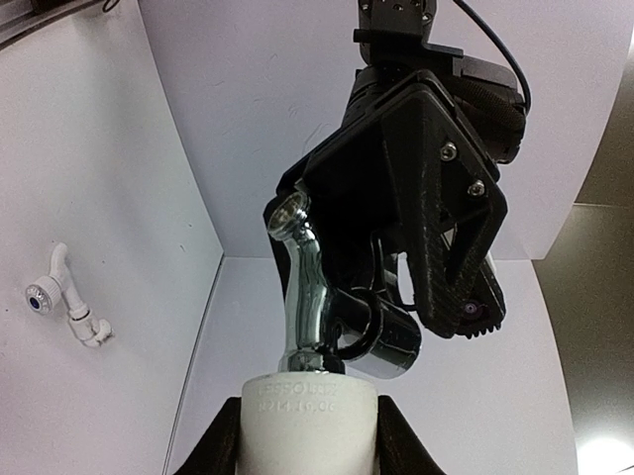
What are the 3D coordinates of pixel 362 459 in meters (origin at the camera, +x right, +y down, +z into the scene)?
(0.013, 0.053, 0.069)

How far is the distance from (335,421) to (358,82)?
0.20 metres

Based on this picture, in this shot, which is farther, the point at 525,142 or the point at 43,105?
the point at 525,142

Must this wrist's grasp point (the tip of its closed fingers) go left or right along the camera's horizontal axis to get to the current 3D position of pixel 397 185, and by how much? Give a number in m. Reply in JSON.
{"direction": "right", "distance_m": 0.025}

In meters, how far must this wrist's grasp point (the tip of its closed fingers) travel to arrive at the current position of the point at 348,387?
0.03

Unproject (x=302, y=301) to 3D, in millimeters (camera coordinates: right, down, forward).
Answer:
(-2, 19, 103)

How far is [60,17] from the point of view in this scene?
11.82 inches

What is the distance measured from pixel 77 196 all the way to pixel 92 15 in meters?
0.28

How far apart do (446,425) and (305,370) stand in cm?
71.6

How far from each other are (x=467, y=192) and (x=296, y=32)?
1.771 feet

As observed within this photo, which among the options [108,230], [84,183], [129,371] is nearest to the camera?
[84,183]

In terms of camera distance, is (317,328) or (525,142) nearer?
(317,328)

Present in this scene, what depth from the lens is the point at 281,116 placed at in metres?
0.66

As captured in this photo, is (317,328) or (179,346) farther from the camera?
(179,346)

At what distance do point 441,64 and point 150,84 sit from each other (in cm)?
54.4

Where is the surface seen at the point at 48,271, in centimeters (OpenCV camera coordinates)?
(-32.5, 4.1, 33.7)

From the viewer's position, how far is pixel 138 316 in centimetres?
53.7

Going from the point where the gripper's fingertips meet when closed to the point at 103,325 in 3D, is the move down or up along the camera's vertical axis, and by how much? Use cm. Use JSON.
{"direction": "down", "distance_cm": 6.7}

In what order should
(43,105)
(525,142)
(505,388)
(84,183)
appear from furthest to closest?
(505,388) > (525,142) > (84,183) > (43,105)

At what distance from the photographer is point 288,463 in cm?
6.6

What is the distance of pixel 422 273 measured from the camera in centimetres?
9.0

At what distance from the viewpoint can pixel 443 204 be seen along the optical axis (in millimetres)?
128

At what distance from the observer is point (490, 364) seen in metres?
0.70

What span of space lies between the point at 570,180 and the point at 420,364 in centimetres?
58.4

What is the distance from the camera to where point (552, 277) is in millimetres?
862

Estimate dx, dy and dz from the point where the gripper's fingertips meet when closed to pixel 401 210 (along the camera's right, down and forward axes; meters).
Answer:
(0.025, -0.060, 0.006)

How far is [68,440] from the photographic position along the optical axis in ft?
1.08
